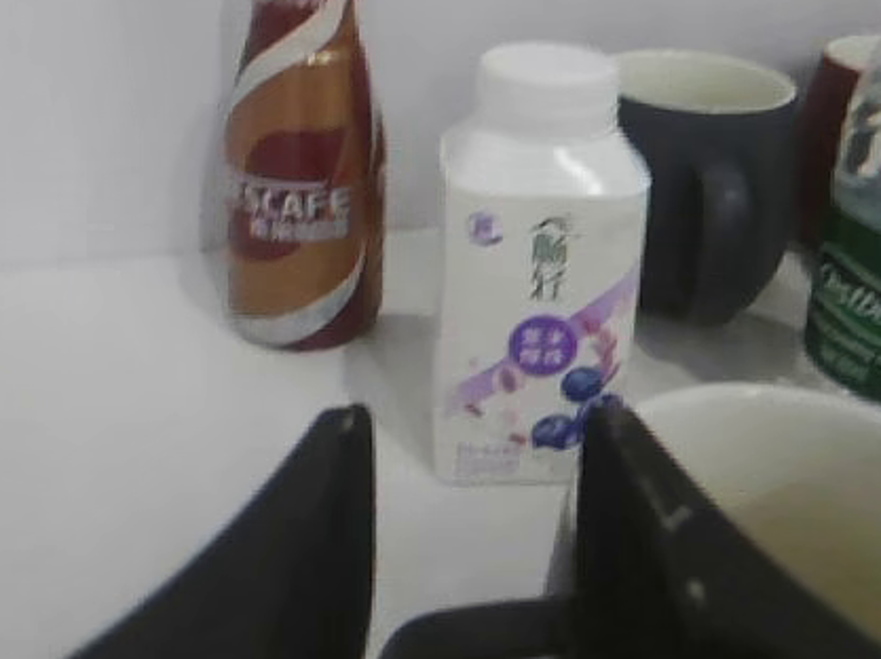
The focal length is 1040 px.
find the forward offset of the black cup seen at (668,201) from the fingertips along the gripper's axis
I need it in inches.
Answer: approximately 9.6in
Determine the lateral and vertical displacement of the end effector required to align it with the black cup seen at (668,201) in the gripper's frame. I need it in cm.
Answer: right by 7.2cm, then down by 5.6cm
